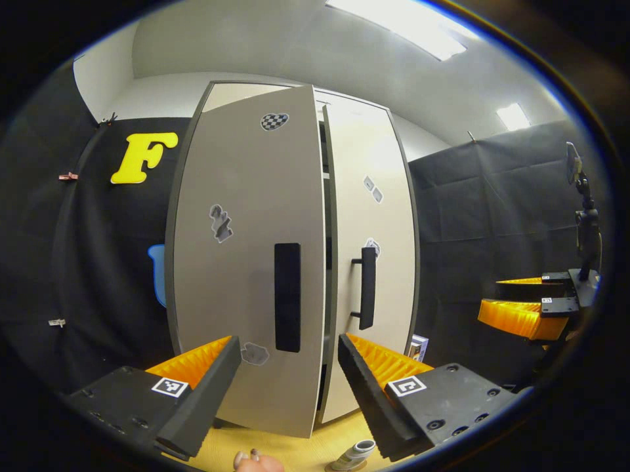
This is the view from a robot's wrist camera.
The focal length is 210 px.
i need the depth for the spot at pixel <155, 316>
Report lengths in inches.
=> 25.0
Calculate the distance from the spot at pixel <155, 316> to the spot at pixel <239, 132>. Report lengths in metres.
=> 0.866
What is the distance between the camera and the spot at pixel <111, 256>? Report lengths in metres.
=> 0.556
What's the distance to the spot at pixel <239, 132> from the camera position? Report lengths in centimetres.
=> 31.5
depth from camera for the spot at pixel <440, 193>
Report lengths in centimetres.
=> 124.3
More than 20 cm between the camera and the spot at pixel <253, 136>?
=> yes
